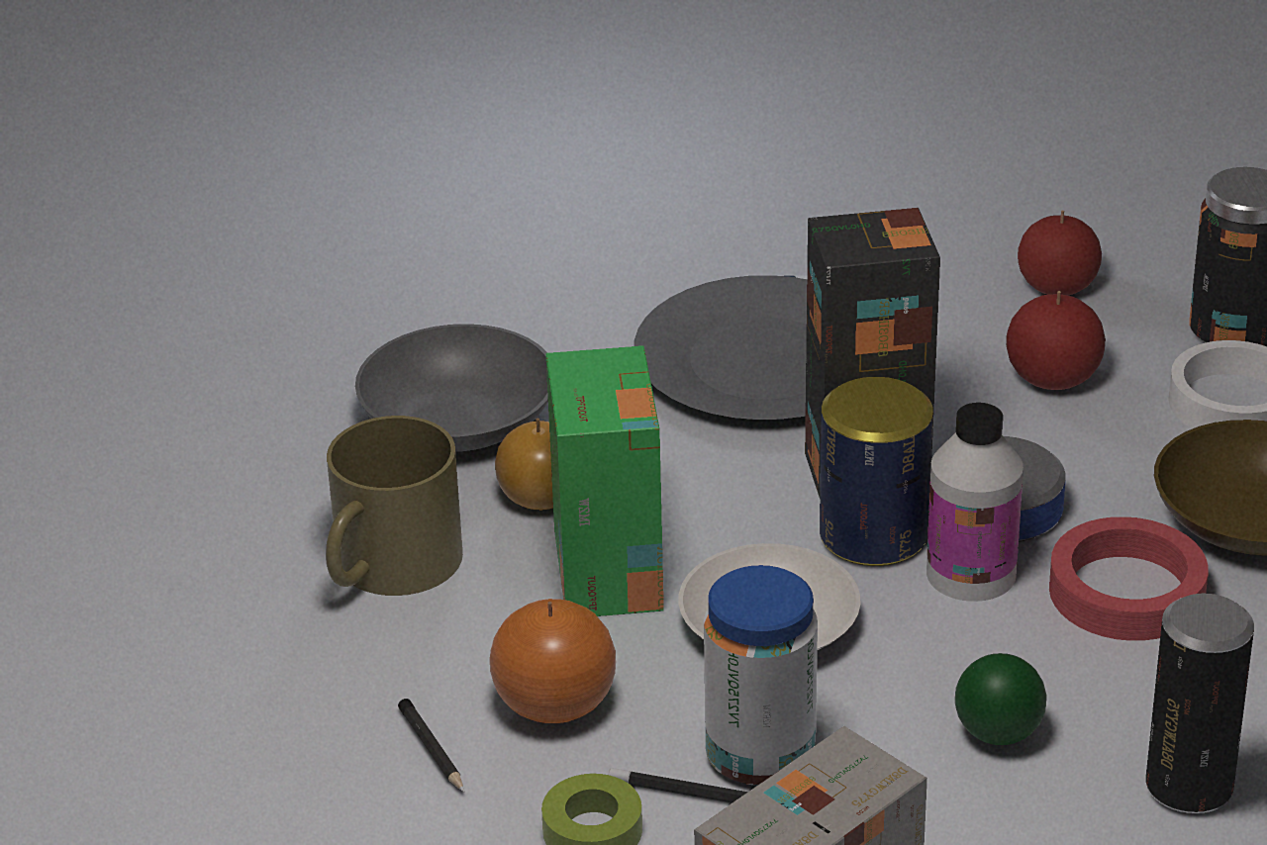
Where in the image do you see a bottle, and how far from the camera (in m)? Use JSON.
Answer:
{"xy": [974, 509], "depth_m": 1.877}

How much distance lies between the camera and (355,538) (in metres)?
1.922

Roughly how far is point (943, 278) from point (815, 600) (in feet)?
1.383

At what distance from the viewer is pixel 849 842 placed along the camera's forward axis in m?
1.632

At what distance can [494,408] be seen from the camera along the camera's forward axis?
211.2 cm

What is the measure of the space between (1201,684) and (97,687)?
0.702 metres

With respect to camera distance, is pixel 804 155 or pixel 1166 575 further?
pixel 804 155

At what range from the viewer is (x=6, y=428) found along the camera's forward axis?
2112 mm

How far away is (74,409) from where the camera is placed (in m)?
2.131

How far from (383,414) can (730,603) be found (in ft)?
1.488

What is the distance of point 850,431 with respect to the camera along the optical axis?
6.221 ft

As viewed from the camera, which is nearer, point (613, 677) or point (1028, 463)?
point (613, 677)

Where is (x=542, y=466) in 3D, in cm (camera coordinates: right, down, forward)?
(-6.2, 3.0, 197.8)

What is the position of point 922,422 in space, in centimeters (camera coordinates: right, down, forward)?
(19.0, 0.0, 190.3)

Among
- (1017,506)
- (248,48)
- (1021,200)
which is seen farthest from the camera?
(248,48)

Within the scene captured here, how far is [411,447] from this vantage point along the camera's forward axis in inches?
77.58

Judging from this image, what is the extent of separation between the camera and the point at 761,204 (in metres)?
2.349

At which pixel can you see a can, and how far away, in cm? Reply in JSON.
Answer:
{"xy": [1199, 703], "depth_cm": 169.3}

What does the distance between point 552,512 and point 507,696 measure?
237 millimetres
